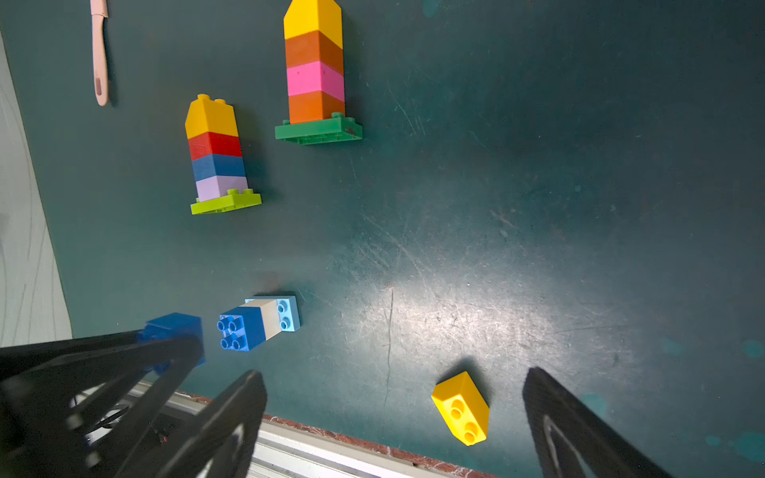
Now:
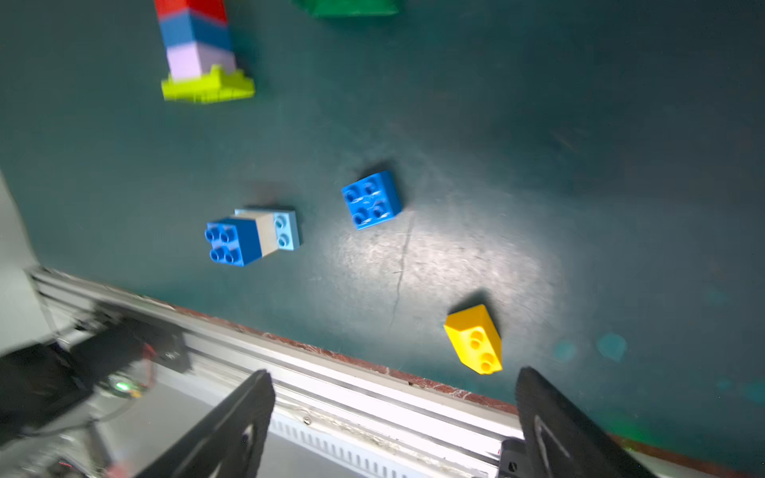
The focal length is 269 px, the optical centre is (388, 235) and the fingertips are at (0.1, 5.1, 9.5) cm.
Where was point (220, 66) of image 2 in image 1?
[234, 190]
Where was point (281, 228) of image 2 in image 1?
[283, 312]
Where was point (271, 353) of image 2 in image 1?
[278, 439]
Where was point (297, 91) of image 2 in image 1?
[294, 198]
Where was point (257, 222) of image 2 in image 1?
[262, 309]
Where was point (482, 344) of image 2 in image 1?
[463, 413]
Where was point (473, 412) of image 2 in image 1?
out of view
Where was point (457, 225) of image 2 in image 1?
[430, 296]
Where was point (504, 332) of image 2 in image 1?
[490, 398]
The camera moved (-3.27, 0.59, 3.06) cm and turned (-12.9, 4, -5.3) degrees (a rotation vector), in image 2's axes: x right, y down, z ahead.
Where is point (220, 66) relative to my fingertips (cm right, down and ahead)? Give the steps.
Same point in image 1: (234, 190)
Lens distortion: small, but non-square pixels can throw off triangulation
Depth by eye ≈ 19.2 cm
Right of the camera ≈ -12.1 cm
Down from the camera ≈ -11.3 cm
From the fingertips = (right, down, depth) − fingertips = (-12.1, -11.3, 19.2) − (0.1, 5.1, 9.5) = (-12.2, -16.4, 9.7) cm
Between the fingers? no
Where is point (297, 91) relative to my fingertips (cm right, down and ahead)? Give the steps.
Same point in image 1: (294, 198)
Lens distortion: small, but non-square pixels can throw off triangulation
Depth by eye ≈ 20.9 cm
Right of the camera ≈ -7.1 cm
Down from the camera ≈ -10.4 cm
From the fingertips = (right, down, depth) − fingertips = (-7.1, -10.4, 20.9) − (0.1, 5.1, 9.5) = (-7.2, -15.5, 11.4) cm
Between the fingers? no
